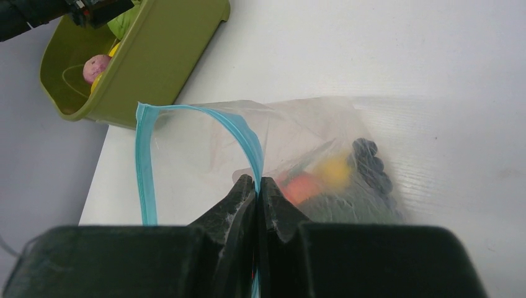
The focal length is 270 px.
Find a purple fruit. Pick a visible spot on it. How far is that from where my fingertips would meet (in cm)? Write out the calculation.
Where the fingertips would meet: at (256, 180), depth ≈ 14.9 cm
Purple fruit: at (95, 65), depth ≈ 56.4 cm
Ahead = object depth − fingertip depth = 56.4 − 14.9 = 41.5 cm
Right of the fingertips ≈ -34.9 cm
Down from the fingertips ≈ -19.3 cm
Straight-line distance = √(ahead² + right² + down²) = √(41.5² + (-34.9)² + (-19.3)²) = 57.6 cm
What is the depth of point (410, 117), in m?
0.34
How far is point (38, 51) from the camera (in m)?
0.58
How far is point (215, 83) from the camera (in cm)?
52.3
